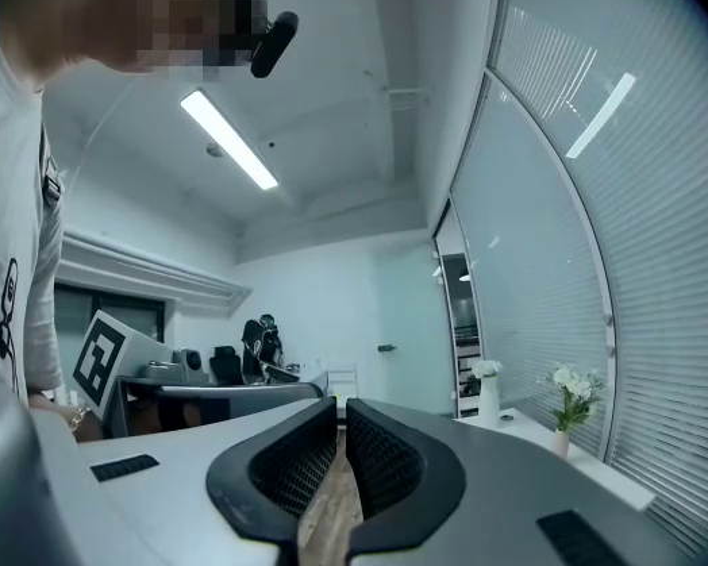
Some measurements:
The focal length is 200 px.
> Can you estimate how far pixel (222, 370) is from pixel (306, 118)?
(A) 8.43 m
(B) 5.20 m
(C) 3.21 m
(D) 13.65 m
(C)
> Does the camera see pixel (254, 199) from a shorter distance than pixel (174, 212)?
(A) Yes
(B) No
(B)
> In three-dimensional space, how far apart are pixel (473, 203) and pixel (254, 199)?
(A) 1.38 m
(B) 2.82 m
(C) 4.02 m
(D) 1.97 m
(B)
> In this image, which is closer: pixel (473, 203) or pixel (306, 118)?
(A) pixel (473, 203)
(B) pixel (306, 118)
(A)
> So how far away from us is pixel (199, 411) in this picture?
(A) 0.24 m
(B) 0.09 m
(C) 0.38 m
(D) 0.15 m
(B)
